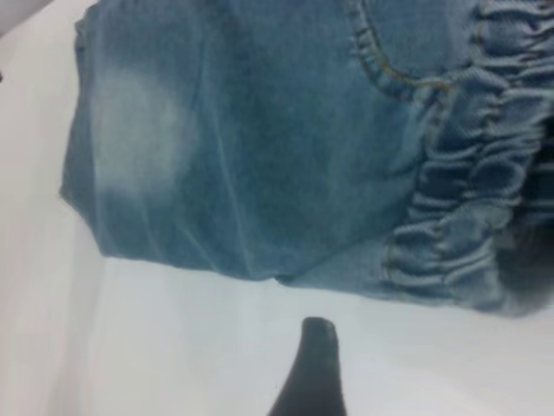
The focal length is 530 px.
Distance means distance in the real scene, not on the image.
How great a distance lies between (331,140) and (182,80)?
0.142m

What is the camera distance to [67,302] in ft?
1.904

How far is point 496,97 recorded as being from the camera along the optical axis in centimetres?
22.1

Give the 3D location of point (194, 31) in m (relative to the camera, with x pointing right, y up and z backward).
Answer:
(-0.054, 0.125, -0.365)

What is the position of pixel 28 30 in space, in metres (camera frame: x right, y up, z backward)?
(-0.343, 0.255, -0.745)

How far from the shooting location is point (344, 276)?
278 mm

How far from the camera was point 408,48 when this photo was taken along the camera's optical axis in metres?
0.253

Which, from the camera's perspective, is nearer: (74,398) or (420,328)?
(420,328)

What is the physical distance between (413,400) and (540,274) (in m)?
0.095

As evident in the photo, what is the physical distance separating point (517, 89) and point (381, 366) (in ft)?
0.495

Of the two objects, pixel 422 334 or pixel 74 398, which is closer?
pixel 422 334

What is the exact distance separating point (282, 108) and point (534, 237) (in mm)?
159

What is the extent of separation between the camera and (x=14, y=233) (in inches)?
28.81

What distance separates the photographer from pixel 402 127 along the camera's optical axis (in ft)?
0.834

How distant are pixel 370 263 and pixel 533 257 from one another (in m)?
0.075

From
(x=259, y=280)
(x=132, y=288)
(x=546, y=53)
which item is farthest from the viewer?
(x=132, y=288)

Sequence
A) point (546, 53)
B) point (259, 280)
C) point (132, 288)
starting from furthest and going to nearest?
point (132, 288), point (259, 280), point (546, 53)

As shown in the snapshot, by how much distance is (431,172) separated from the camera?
0.243m

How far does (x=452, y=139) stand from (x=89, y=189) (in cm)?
37.4

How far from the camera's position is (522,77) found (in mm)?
217

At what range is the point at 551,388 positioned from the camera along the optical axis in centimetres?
21.9

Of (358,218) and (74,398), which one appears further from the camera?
(74,398)

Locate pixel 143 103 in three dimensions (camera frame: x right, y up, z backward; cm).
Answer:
(-10.1, 8.5, -41.4)
